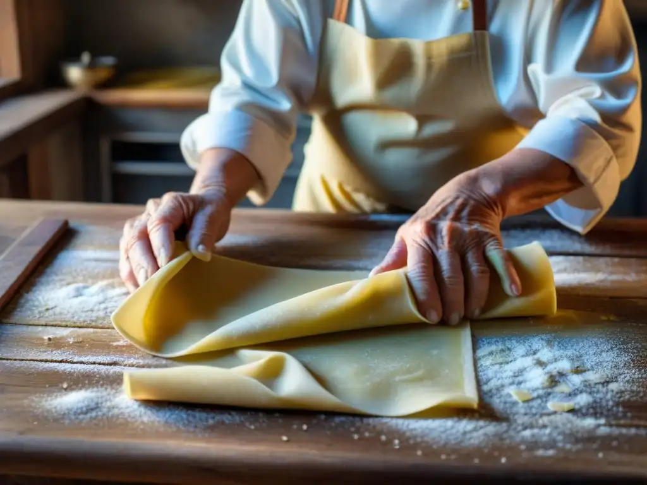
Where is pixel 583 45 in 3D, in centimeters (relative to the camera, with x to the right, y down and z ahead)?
(40, -30, 110)

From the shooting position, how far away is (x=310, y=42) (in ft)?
4.09

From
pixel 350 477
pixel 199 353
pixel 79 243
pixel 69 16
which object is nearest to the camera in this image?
pixel 350 477

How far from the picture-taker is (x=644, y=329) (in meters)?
0.87

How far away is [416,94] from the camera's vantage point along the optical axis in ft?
3.98

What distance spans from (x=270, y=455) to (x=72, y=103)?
189 cm

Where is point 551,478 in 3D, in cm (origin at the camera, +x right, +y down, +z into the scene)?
(20, 20, 62)

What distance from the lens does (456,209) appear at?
1.00 m

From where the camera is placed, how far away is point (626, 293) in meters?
0.97

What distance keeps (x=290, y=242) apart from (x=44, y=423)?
1.75 feet

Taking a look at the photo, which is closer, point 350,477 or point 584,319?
point 350,477

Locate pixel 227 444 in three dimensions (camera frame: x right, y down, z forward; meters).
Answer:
(-0.09, 0.18, 0.65)

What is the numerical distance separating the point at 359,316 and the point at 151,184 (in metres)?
1.90

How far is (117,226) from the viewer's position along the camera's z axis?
3.90 feet

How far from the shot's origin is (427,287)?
34.4 inches

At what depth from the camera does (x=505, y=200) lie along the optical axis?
1039 mm

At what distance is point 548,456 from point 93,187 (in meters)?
2.18

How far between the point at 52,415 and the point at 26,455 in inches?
2.1

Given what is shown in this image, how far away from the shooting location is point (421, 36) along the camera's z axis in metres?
1.20

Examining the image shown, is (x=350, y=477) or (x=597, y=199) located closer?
(x=350, y=477)

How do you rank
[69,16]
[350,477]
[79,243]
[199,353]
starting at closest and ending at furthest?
1. [350,477]
2. [199,353]
3. [79,243]
4. [69,16]

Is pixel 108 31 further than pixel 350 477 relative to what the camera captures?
Yes

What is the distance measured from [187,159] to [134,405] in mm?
671
